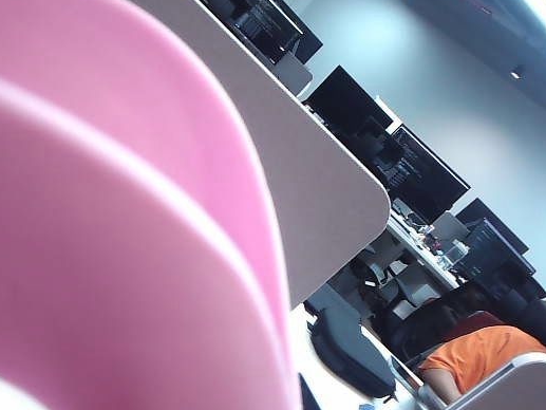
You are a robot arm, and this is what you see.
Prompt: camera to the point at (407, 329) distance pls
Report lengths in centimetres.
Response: 246.6 cm.

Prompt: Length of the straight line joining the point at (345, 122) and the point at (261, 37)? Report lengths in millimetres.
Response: It's about 862 mm.

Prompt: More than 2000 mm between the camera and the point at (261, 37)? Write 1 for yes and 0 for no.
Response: 1

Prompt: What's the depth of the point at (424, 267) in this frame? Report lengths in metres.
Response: About 3.359 m.

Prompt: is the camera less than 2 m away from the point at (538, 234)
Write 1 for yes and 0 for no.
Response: 0

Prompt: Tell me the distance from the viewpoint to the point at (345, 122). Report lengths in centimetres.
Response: Looks like 297.8 cm.

